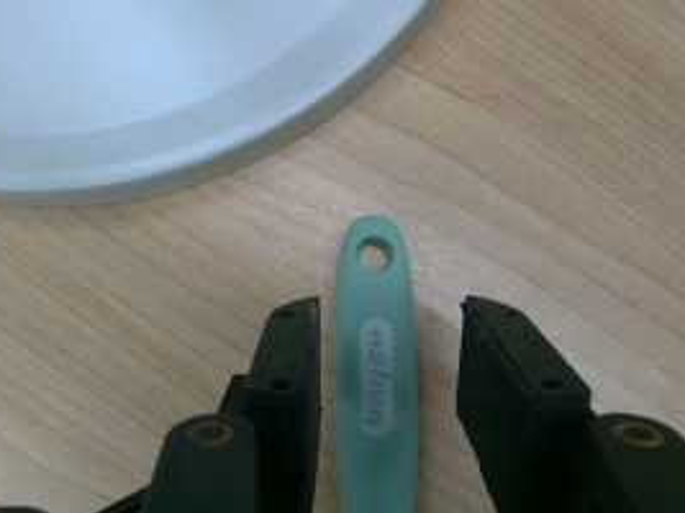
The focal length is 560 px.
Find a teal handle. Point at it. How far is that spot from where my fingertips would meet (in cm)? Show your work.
Where the fingertips would meet: at (389, 350), depth ≈ 11.2 cm
Teal handle: at (375, 314), depth ≈ 11.8 cm
Forward = object depth − fingertip depth = 11.8 − 11.2 = 0.6 cm
Right of the fingertips ≈ -0.2 cm
Down from the fingertips ≈ -0.7 cm
Total distance = √(forward² + right² + down²) = √(0.6² + (-0.2)² + (-0.7)²) = 0.9 cm
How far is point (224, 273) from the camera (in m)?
0.126
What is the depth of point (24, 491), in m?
0.123
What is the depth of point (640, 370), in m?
0.125
